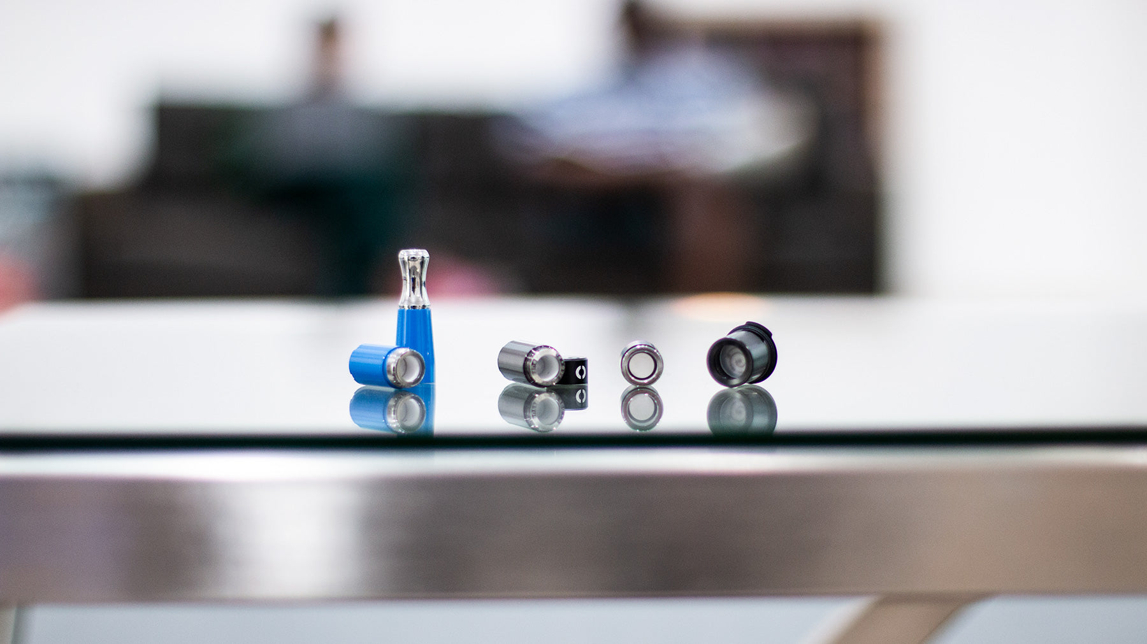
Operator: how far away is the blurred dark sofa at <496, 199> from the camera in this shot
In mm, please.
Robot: 2995mm
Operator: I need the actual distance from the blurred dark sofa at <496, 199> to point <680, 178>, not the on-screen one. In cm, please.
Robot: 50.4cm
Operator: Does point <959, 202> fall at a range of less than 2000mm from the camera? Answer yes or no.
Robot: No
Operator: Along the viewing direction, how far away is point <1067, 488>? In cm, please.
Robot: 56.6cm
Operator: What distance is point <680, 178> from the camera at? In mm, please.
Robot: 3129mm
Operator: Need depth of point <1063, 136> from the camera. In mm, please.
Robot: 3928mm
